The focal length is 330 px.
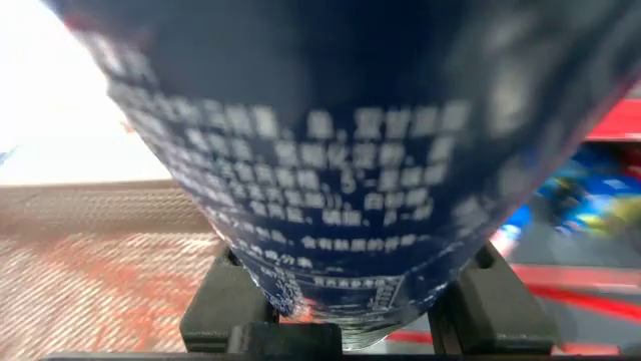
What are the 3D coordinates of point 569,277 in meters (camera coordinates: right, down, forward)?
(0.500, 0.186, 0.645)

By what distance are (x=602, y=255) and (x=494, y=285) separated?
805 millimetres

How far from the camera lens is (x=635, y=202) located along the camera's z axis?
1.950 ft

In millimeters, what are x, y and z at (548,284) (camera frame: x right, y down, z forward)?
(453, 198, 638)

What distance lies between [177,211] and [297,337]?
0.39 m

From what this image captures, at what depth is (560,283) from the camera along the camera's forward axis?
63.9 centimetres

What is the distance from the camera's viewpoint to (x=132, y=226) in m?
0.41

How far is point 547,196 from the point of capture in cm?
70.6

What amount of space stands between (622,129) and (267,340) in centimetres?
44.4

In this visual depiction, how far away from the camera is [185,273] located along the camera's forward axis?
0.39 meters

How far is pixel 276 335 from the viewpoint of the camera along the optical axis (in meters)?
0.07

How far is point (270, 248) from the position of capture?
5.5cm

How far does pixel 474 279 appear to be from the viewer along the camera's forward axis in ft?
0.27

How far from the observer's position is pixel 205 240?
40.7 centimetres

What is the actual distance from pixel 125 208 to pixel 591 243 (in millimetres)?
864

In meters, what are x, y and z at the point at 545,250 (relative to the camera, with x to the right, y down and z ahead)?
(0.470, 0.138, 0.673)

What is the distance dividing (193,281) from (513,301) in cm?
36.7

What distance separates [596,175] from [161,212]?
74.2 centimetres
